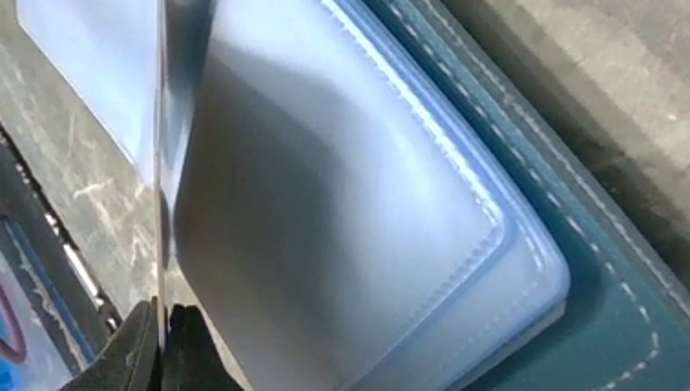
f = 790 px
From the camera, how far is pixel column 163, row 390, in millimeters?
96
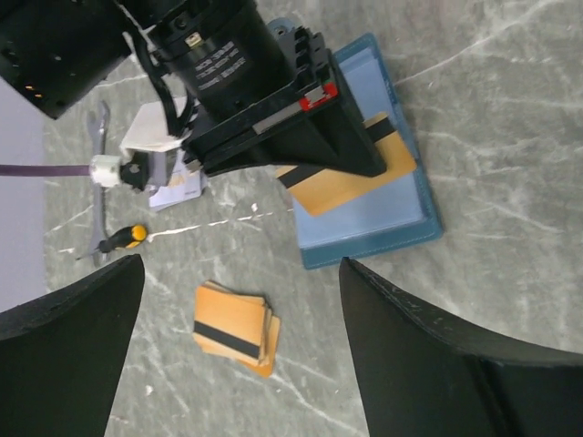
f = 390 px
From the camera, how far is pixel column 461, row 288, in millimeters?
268
